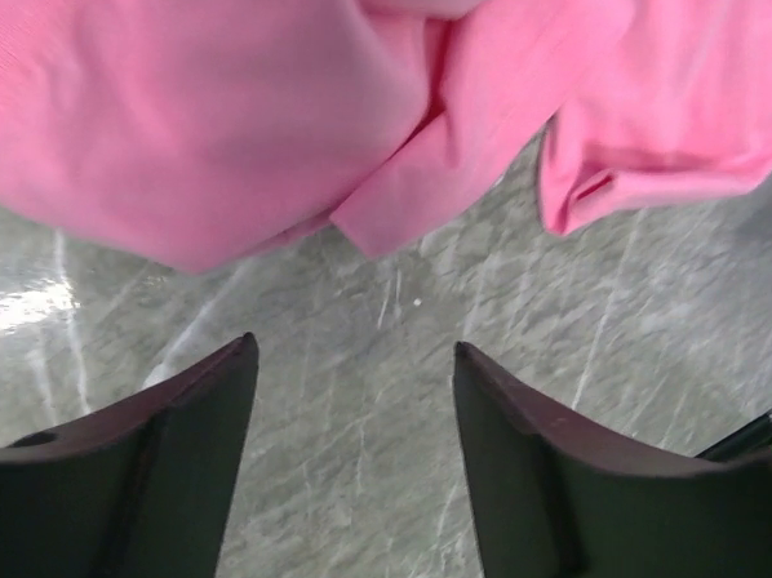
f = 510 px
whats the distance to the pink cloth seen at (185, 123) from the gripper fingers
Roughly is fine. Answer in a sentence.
The pink cloth seen at (185, 123) is located 9 centimetres from the end effector's fingertips.

